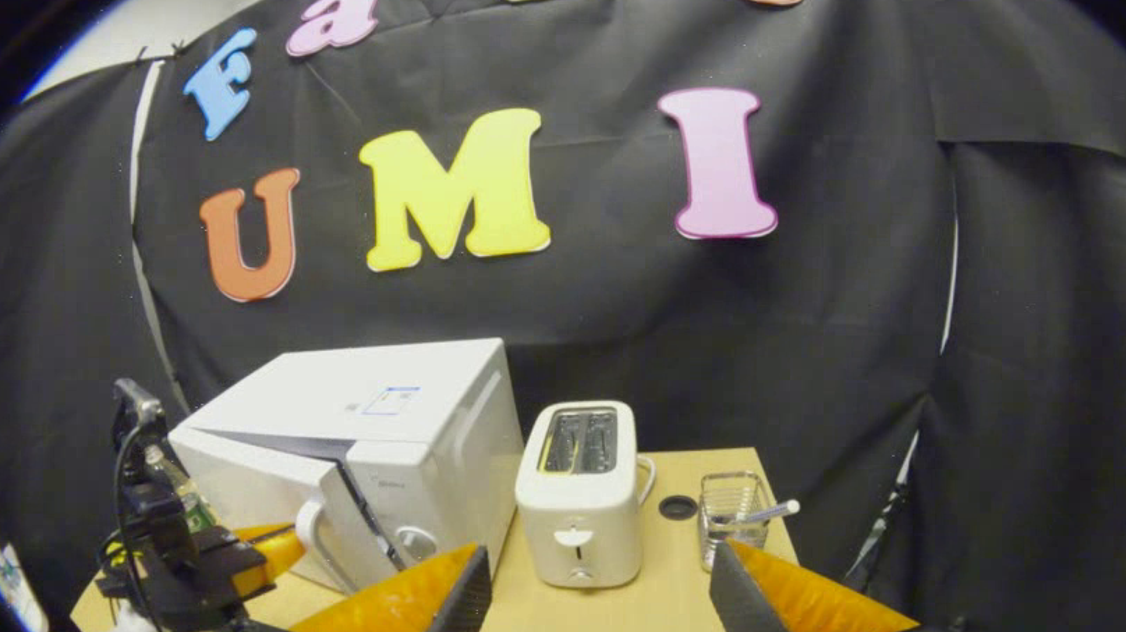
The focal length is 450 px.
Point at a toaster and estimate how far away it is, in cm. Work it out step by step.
Pixel: (580, 494)
Opposite edges: (514, 494), (644, 494)
Size in pixels = 644 − 514 = 130 px
Physical size ≈ 12.9 cm
Depth = focal length × physical size / size in pixels = 450 × 12.9 / 130 = 44.7 cm
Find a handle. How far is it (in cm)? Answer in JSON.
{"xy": [310, 535], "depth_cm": 30.7}
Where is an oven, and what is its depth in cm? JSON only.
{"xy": [369, 453], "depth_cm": 35.8}
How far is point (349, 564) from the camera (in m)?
0.345
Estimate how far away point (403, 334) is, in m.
0.811
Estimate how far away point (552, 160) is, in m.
0.670
